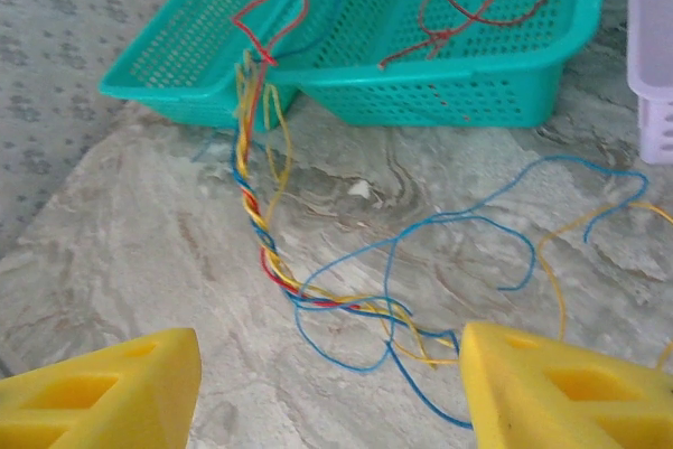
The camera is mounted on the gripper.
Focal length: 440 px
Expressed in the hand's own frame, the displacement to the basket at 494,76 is 11.1 centimeters to the right, 1.2 centimeters up and 21.9 centimeters forward.
